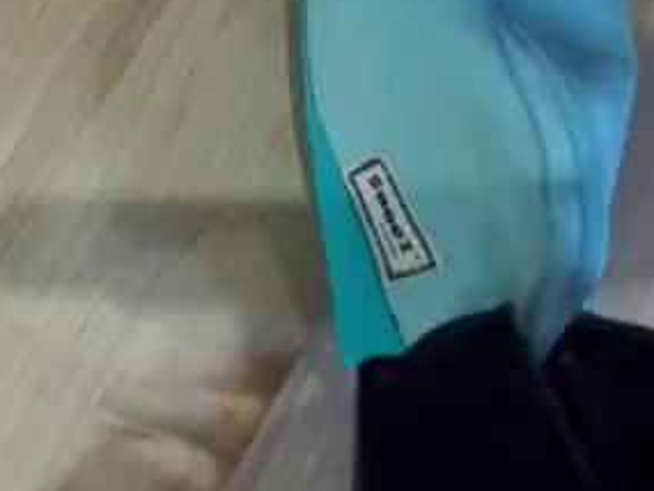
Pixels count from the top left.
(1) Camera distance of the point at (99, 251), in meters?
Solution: It's 0.253 meters away.
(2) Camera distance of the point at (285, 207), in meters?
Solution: It's 0.262 meters away.
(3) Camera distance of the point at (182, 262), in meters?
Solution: It's 0.257 meters away.
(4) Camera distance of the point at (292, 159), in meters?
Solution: It's 0.264 meters away.
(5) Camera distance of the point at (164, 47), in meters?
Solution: It's 0.262 meters away.
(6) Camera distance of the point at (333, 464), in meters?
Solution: It's 0.257 meters away.
